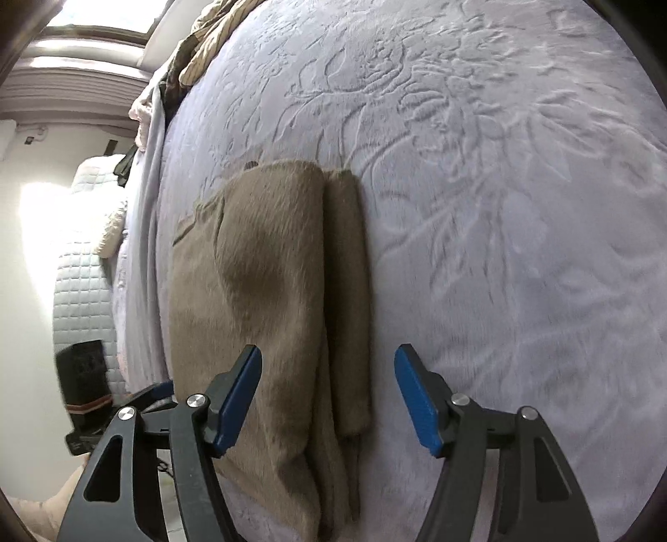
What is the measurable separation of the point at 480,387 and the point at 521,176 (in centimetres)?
8.6

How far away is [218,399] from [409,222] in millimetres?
106

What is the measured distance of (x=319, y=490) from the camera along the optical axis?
116mm

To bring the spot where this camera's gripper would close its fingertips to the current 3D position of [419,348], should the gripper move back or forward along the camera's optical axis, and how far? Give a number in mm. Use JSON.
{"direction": "back", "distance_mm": 25}

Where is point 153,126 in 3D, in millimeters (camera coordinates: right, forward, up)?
(-580, 570, 524)

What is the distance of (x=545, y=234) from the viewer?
0.221 feet

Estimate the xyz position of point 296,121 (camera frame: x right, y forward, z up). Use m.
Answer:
(-0.025, 0.165, 0.125)

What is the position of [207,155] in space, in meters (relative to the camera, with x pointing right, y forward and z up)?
(-0.167, 0.291, 0.180)

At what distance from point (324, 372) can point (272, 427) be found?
41mm

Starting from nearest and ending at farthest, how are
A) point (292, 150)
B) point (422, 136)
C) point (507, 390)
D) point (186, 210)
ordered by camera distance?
point (507, 390) → point (422, 136) → point (292, 150) → point (186, 210)

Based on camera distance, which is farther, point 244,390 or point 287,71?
point 287,71

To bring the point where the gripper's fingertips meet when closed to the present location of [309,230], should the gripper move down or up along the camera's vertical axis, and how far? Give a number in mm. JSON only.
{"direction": "up", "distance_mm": 63}

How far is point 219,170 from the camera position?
25.4 cm

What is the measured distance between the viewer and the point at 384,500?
0.350ft

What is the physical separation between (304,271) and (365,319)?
0.123 ft

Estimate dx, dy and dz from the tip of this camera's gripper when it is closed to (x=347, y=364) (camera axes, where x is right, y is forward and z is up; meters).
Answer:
(0.008, -0.007, -0.002)

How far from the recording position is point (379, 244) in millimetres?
119

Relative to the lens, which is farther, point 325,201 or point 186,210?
point 186,210

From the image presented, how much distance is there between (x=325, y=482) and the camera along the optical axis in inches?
4.53

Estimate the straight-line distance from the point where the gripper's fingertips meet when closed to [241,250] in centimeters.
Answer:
7.9

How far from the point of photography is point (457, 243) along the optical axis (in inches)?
3.69

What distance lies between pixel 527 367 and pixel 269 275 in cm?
12.9

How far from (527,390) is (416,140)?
4.72 inches

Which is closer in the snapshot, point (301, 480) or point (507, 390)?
point (507, 390)

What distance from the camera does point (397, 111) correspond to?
10.9 centimetres

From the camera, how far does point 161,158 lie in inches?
22.00

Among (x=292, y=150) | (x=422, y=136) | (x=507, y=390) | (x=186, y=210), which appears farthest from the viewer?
(x=186, y=210)
